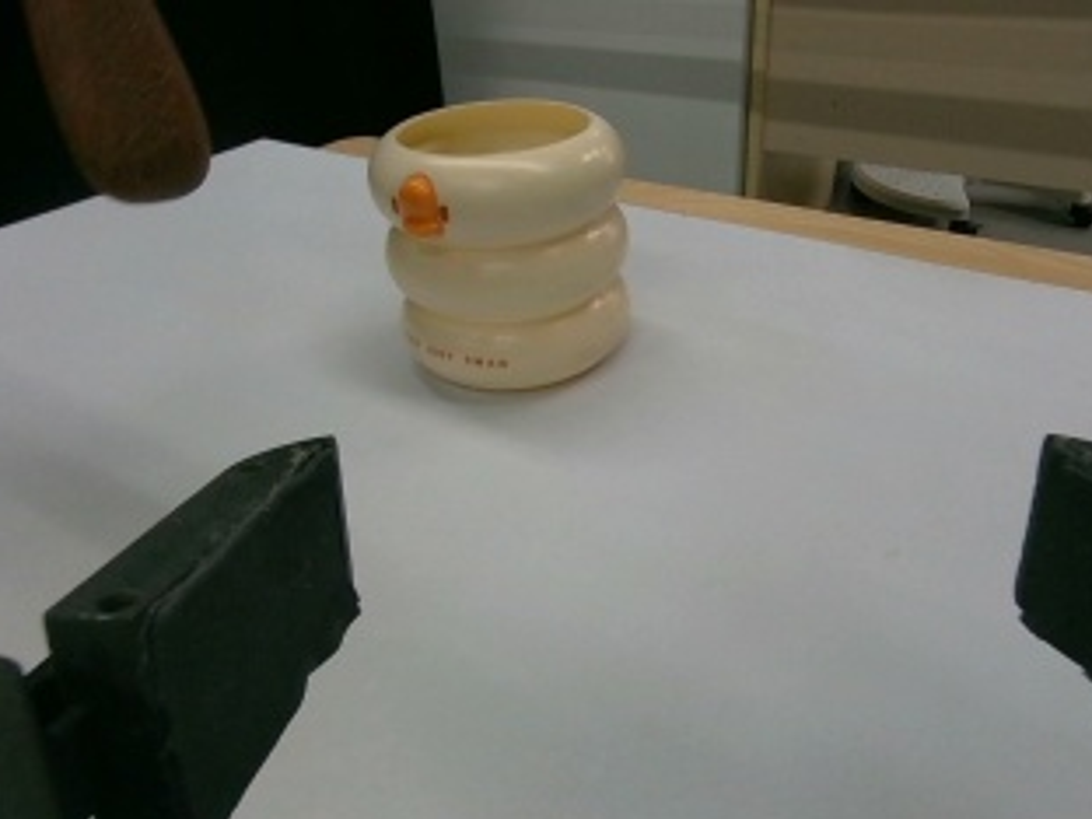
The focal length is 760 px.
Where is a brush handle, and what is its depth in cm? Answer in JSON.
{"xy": [117, 78], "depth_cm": 17.3}
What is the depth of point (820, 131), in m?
1.439
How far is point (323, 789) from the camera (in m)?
0.188
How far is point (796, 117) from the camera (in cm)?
144.8
